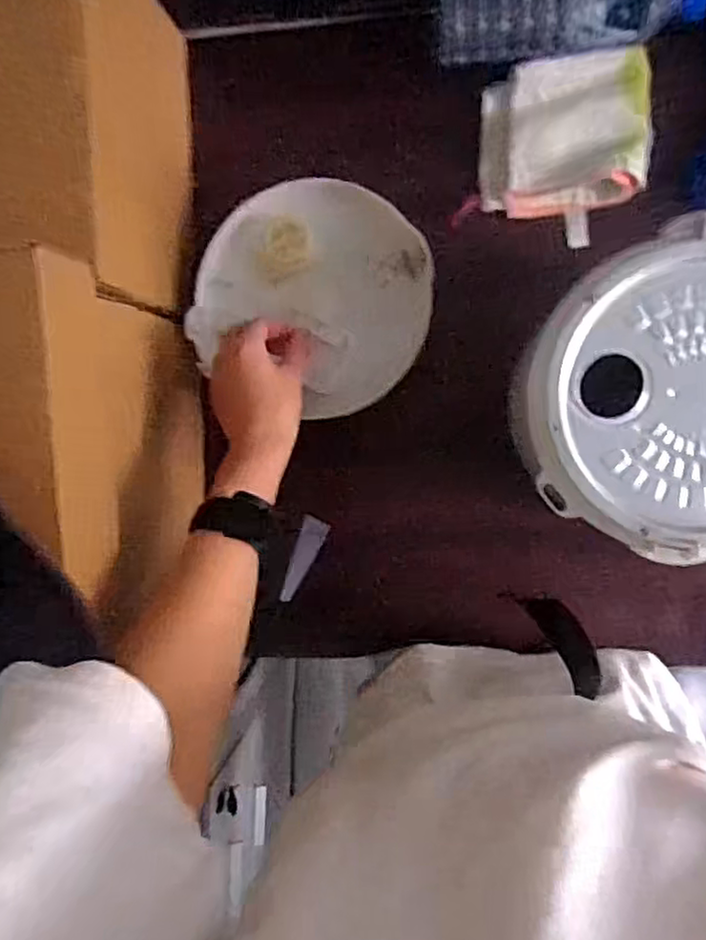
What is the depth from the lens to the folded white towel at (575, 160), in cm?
56.9
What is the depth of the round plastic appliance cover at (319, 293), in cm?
58.0
